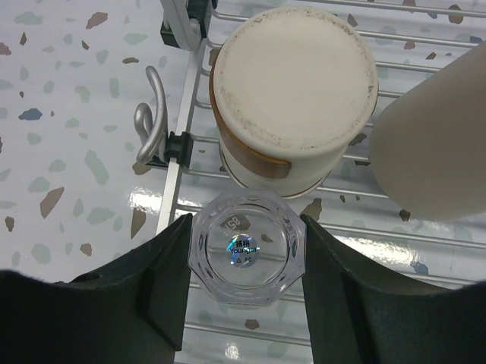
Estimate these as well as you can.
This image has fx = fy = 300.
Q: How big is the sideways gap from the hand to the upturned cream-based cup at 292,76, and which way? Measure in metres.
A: 0.018 m right
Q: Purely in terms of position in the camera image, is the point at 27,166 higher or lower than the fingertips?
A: higher
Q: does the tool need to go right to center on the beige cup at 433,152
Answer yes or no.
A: yes
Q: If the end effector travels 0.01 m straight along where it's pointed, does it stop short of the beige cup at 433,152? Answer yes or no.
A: yes
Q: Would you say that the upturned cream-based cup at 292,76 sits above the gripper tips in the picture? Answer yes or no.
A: yes
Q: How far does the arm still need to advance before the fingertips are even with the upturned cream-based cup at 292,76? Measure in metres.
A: 0.023 m
